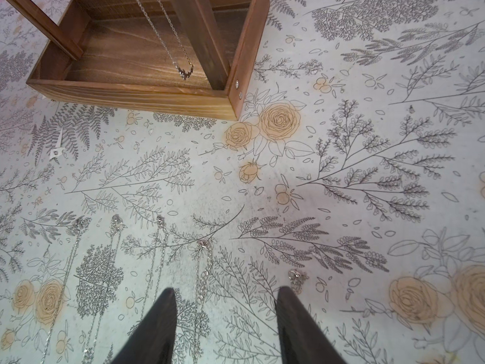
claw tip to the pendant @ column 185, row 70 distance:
23.7cm
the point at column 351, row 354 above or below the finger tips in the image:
Below
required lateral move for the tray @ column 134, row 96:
Left
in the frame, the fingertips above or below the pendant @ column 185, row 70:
Below
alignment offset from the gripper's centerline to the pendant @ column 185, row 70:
Left 4.9cm / up 8.1cm
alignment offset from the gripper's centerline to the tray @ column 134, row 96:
Left 9.8cm / up 5.9cm
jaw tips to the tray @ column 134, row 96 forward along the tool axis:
17.7cm
